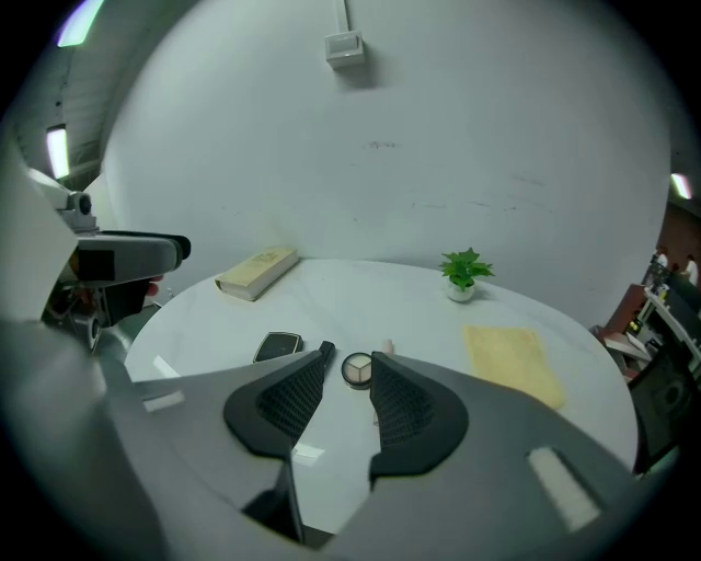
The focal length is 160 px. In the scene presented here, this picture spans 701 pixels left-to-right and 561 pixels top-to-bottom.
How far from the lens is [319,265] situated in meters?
0.503

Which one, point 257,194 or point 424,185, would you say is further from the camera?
point 257,194

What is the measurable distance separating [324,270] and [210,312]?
330 millimetres

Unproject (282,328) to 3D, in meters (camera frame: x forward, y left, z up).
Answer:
(0.298, 0.133, -0.102)

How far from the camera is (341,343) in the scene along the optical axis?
262 mm

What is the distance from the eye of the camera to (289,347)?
23.6cm

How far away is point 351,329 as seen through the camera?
286 mm

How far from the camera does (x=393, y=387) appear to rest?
0.082 metres

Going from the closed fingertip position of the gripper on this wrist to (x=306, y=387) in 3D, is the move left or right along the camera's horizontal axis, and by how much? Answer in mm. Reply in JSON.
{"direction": "left", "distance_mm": 18}

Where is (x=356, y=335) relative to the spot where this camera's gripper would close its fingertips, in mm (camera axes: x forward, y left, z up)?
(166, -17, -51)

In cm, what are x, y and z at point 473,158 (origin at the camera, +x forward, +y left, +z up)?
(29.8, -30.0, 28.6)

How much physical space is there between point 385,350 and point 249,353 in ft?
0.759

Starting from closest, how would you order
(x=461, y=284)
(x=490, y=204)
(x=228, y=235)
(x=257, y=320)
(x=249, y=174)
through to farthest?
(x=461, y=284) < (x=257, y=320) < (x=490, y=204) < (x=249, y=174) < (x=228, y=235)

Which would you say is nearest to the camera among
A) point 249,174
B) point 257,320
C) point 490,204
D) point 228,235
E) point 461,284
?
point 461,284

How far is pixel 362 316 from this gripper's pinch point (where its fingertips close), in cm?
20.9

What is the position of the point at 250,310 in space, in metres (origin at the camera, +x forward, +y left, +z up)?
(0.346, 0.233, -0.082)

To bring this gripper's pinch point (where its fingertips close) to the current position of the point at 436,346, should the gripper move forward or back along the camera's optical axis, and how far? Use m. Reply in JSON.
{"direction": "forward", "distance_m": 0.129}

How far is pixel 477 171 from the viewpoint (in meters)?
0.312

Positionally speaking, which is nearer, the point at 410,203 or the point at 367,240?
the point at 410,203

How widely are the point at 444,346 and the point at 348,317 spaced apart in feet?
0.579

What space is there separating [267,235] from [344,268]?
307mm

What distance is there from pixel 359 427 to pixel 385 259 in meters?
0.418

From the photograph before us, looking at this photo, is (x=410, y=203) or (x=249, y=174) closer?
(x=410, y=203)

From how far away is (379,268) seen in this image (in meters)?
0.456

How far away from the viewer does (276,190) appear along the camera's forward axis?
1.471 feet

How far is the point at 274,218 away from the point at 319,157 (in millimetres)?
242

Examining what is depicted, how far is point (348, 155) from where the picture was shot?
1.196 ft
